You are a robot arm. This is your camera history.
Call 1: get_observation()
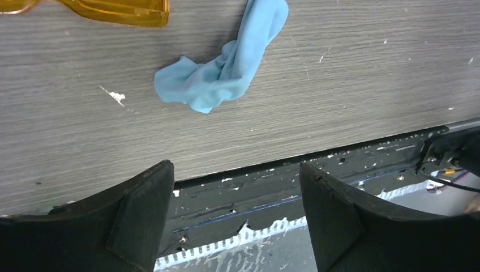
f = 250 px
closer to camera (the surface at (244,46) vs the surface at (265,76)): the surface at (244,46)
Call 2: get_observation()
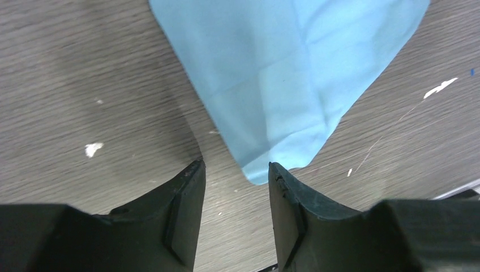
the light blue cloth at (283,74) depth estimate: 13.4 centimeters
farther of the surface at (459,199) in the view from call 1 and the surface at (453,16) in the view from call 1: the surface at (459,199) in the view from call 1
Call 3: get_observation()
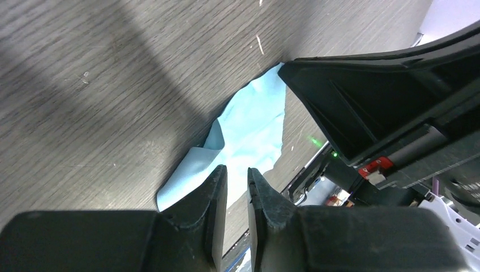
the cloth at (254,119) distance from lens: 19.1 centimeters
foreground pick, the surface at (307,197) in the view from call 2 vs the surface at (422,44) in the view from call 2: the surface at (307,197) in the view from call 2
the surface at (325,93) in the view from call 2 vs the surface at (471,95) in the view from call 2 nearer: the surface at (325,93) in the view from call 2
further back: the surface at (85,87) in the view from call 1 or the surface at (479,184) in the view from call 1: the surface at (479,184) in the view from call 1
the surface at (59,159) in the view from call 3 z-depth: 9.9 centimeters
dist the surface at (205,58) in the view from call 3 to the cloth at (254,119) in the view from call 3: 7.7 centimeters
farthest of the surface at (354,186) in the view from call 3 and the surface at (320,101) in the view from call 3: the surface at (354,186) in the view from call 3
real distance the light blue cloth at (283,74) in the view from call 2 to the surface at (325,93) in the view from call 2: 3.3 centimeters
